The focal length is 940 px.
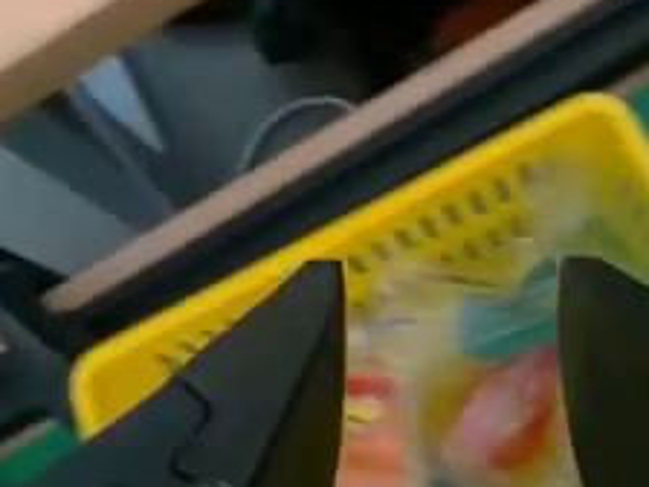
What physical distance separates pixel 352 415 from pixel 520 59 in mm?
119

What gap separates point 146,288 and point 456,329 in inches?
4.20

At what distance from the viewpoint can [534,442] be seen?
24.2 centimetres

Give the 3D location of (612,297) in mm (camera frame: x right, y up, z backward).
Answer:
(28, -5, -93)

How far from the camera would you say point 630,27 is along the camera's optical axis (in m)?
0.28

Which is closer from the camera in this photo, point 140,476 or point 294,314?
point 140,476

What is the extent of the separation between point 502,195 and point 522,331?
3.5 cm

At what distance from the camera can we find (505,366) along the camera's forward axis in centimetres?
24.3

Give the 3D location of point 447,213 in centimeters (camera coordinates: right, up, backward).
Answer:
(3.1, 0.8, -23.8)

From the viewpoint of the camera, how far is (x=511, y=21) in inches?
11.67

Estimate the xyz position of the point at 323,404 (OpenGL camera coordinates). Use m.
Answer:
(0.000, -0.014, -0.087)

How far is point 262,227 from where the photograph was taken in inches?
11.72

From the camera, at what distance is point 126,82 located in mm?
1271

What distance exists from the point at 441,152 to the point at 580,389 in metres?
0.19

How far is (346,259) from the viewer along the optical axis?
0.24 metres

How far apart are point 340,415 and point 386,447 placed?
0.15 meters

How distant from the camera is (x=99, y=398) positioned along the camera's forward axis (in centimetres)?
23.9

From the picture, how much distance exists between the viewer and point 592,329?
0.297ft
